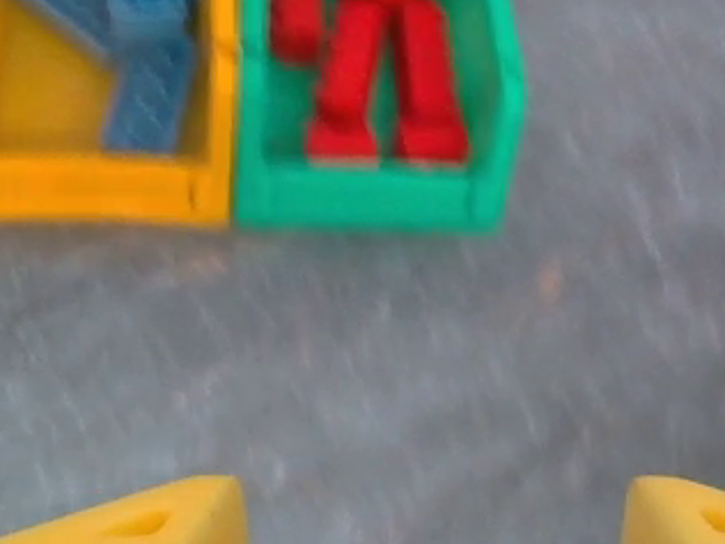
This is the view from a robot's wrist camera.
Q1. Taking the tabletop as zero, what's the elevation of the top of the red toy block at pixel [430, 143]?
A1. 1.5 inches

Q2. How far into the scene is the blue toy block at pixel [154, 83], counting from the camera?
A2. 16.4 inches

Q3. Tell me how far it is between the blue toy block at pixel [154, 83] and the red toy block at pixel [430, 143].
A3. 5.1 inches

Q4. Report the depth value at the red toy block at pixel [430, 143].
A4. 16.6 inches

